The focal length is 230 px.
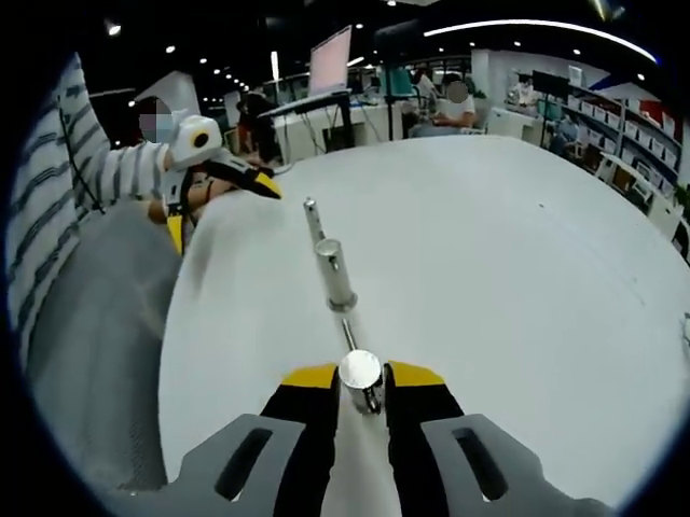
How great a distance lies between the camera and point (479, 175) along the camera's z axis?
0.390m

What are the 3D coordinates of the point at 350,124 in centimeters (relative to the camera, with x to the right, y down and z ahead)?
(-1.8, -55.8, 79.6)

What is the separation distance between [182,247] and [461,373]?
0.978 ft

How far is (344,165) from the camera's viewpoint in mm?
488

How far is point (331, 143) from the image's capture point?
6.473 feet

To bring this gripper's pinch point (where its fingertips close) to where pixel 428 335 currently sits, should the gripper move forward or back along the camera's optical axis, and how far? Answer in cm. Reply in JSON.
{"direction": "forward", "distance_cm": 4.3}

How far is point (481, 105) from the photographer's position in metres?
2.672

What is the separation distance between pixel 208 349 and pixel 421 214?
11.84 inches

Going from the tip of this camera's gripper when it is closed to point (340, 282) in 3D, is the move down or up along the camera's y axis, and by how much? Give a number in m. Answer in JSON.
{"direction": "up", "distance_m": 0.047}

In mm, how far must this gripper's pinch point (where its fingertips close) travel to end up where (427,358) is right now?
58

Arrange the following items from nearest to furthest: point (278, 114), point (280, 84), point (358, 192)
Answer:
point (358, 192), point (278, 114), point (280, 84)

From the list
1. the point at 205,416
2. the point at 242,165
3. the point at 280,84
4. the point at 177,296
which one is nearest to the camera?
the point at 205,416

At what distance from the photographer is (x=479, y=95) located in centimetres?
276.1

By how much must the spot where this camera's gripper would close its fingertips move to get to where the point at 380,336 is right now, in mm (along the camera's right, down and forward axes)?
(15, -4, 49)

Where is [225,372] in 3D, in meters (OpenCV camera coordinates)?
(-0.113, 0.095, 0.160)

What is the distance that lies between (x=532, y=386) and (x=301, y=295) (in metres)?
0.222

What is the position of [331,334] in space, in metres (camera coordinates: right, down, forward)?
(-0.020, 0.059, 0.182)

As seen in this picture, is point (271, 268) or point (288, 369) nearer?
point (288, 369)

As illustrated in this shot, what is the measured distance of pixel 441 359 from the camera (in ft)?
0.498

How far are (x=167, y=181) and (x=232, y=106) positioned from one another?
5739mm

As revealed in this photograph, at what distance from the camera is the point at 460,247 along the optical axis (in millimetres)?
240

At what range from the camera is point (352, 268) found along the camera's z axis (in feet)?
0.774

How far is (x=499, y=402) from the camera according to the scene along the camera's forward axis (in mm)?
115

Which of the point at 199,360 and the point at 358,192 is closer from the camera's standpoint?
the point at 199,360

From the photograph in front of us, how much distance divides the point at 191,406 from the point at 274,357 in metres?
0.099

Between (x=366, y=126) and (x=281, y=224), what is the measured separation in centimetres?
189.0
